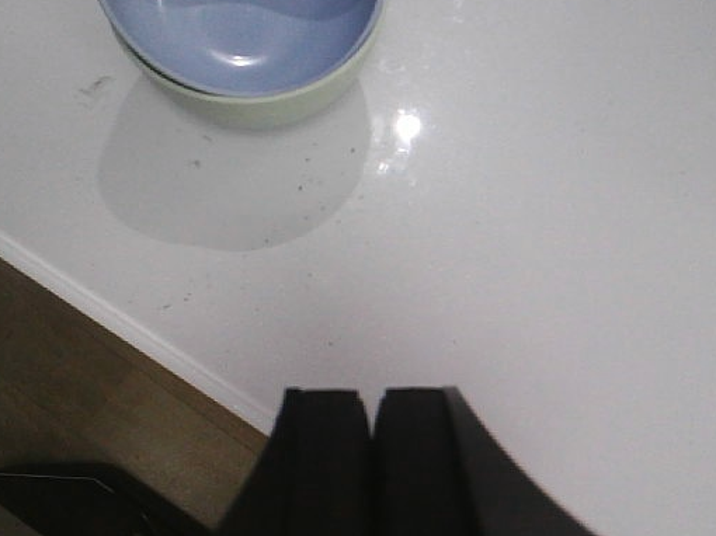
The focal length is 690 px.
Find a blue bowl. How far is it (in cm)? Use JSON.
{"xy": [233, 14], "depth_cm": 38.0}
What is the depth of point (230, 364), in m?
0.322
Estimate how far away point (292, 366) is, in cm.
32.2
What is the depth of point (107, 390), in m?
1.043
